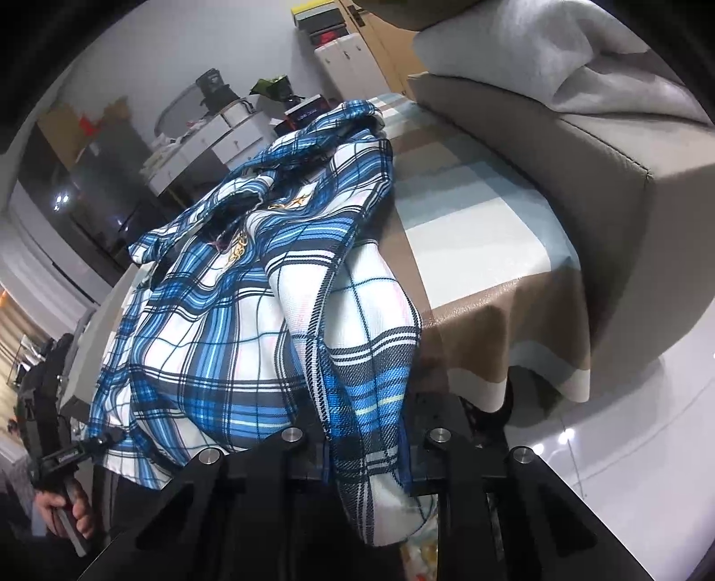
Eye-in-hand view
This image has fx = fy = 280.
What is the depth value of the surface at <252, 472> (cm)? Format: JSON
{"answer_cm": 6.5}
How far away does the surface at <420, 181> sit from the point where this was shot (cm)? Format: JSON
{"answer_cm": 18.1}
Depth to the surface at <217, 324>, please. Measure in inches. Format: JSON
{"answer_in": 6.3}
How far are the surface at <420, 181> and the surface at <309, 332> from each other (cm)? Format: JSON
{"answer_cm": 14.3}
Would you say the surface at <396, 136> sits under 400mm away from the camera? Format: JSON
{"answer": true}
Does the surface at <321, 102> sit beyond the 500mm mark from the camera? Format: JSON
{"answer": true}
